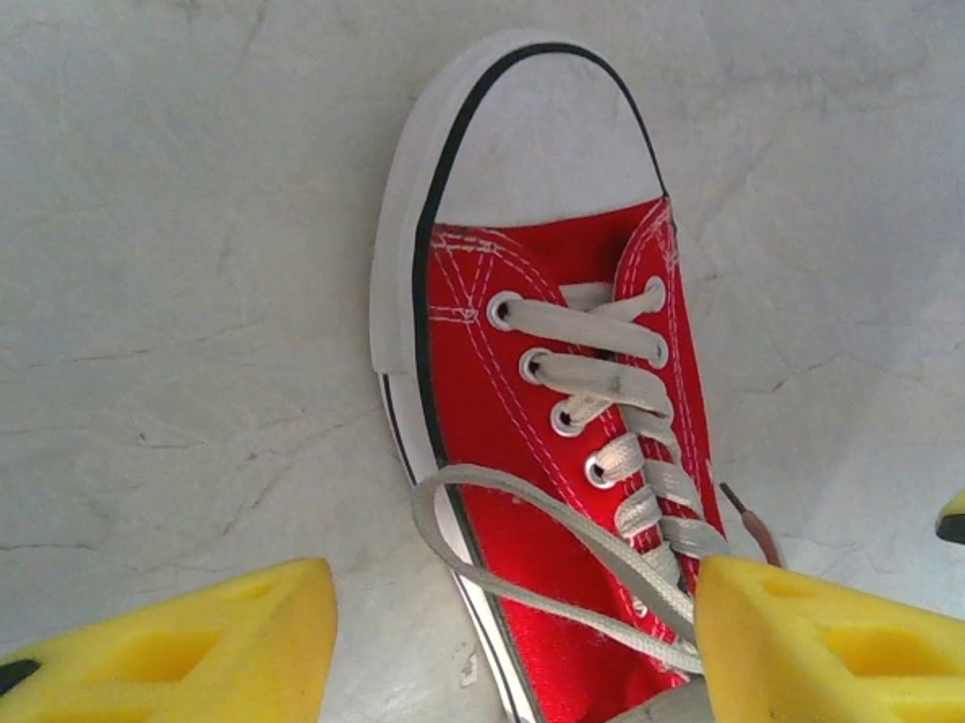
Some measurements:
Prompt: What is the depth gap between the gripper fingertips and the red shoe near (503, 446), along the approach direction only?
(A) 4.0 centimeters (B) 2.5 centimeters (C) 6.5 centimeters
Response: C

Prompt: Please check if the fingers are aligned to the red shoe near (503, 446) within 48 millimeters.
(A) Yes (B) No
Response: A

